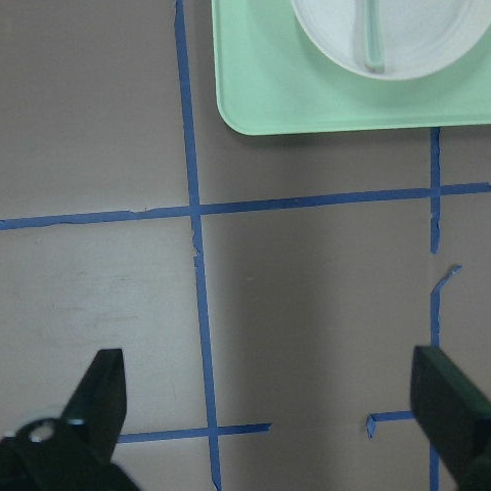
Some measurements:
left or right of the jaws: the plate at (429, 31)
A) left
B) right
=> B)
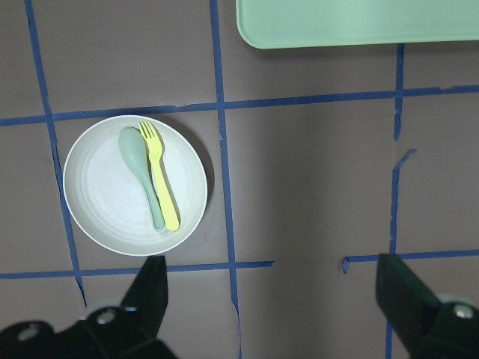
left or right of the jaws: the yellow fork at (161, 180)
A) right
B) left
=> B)
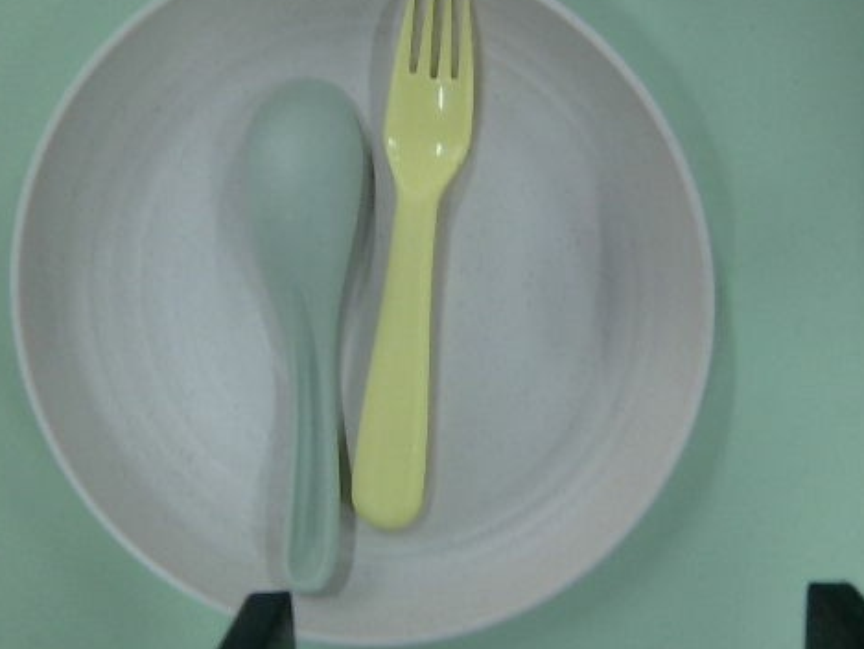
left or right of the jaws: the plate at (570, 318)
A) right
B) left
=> A)
